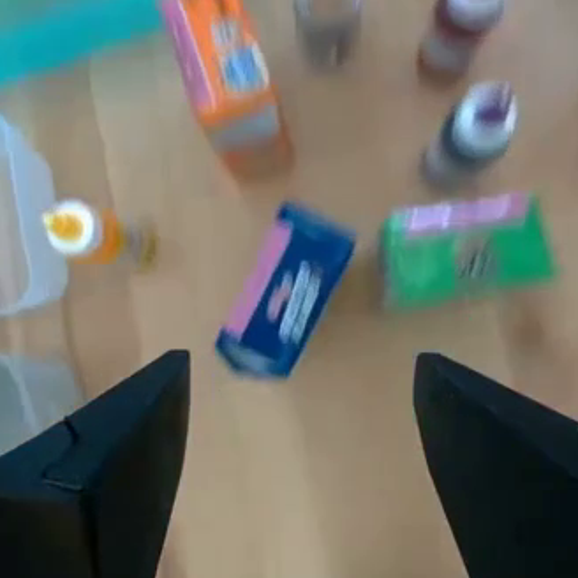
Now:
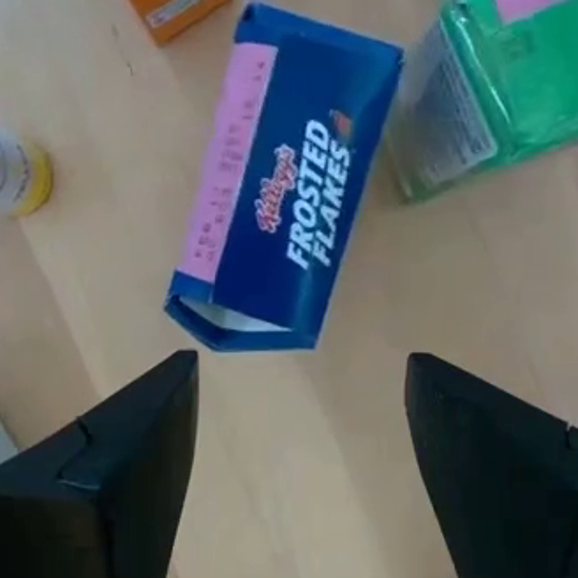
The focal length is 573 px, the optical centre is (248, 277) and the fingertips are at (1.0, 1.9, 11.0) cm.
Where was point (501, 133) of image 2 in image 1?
[401, 288]
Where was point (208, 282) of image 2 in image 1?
[238, 337]
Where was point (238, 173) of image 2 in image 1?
[263, 285]
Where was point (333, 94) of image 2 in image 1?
[315, 256]
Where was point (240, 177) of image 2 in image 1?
[264, 287]
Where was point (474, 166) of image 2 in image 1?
[392, 302]
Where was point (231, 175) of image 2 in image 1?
[259, 286]
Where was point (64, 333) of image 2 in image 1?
[139, 352]
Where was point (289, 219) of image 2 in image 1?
[283, 314]
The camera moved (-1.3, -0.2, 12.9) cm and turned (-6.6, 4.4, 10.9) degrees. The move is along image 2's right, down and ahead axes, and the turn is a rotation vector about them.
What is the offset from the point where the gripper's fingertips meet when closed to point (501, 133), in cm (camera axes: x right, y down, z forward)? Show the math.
Same point in image 1: (401, 288)
Lens distortion: small
Without the rotation = (401, 288) rotated by (6.6, -4.4, -10.9) degrees = (349, 198)
Parallax in x = 349 − 501 = -152 px
Pixels from centre = 349 − 248 = 101 px
Depth = (focal length × move right − pixels from centre × move ahead) / parallax = (573 × (-1.3) − 101 × 12.9) / (-152) = (-744.9 − 1302.9) / (-152) = -2047.8 / (-152) = 13.5 cm
Right of the camera = (x − centre x) × depth / focal length = (501 − 248) × 13.5 / 573 = 6.0 cm
Down from the camera = (y − centre y) × depth / focal length = (133 − 277) × 13.5 / 573 = -3.4 cm
Offset = (right, down, depth) − fingertips = (6.0, -3.4, 13.5) − (1.0, 1.9, 11.0) = (5.0, -5.3, 2.5) cm
Between the fingers? no
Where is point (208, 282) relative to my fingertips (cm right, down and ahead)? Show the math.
Same point in image 1: (238, 337)
Lens distortion: small
Without the rotation = (238, 337) rotated by (6.6, -4.4, -10.9) degrees = (200, 276)
Parallax in x = 200 − 208 = -8 px, too small to triangulate
Estimated depth ≈ 13.0 cm
Right of the camera = (x − centre x) × depth / focal length = (208 − 248) × 13.0 / 573 = -0.9 cm
Down from the camera = (y − centre y) × depth / focal length = (282 − 277) × 13.0 / 573 = 0.1 cm
Offset = (right, down, depth) − fingertips = (-0.9, 0.1, 13.0) − (1.0, 1.9, 11.0) = (-1.9, -1.8, 2.0) cm
Between the fingers? no
